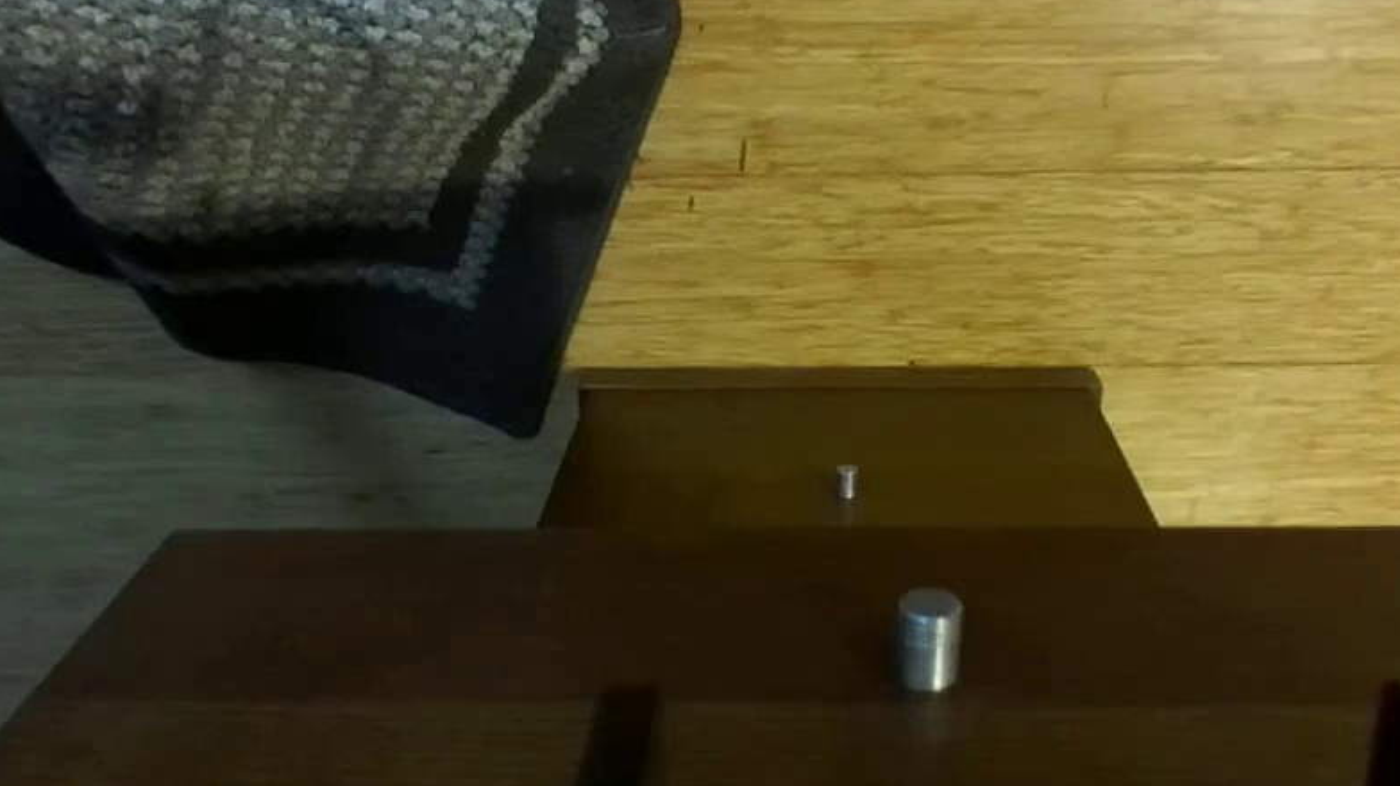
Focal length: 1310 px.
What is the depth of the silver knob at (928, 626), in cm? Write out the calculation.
Real size ≈ 2.1 cm
Endpoints: (924, 695), (931, 588)
Size in the image = √((931 − 924)² + (695 − 588)²) = 107 px
Depth = focal length × real size / size in the image = 1310 × 2.1 / 107 = 25.7 cm
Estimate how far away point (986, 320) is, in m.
0.860
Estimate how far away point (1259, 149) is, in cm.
80.1
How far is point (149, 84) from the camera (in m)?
0.719
